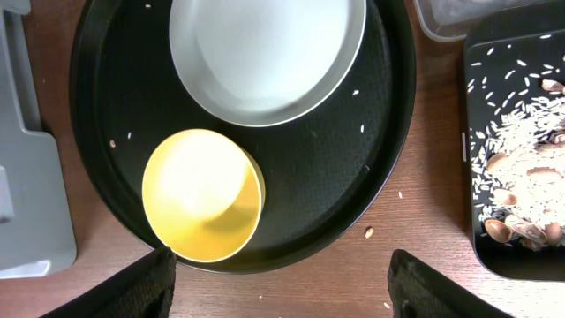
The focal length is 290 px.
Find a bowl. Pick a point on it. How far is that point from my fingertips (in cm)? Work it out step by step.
Where the fingertips would meet: at (279, 263), depth ~ 9.5 cm
Bowl: at (203, 188), depth ~ 30.0 cm
Ahead = object depth - fingertip depth = 30.0 - 9.5 = 20.5 cm
Right of the fingertips ~ -8.0 cm
Down from the fingertips ~ -0.3 cm
Straight-line distance = sqrt(ahead**2 + right**2 + down**2) = sqrt(20.5**2 + (-8.0)**2 + (-0.3)**2) = 22.0 cm
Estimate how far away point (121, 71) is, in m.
0.329
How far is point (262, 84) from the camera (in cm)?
27.9
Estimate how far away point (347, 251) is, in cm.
27.3
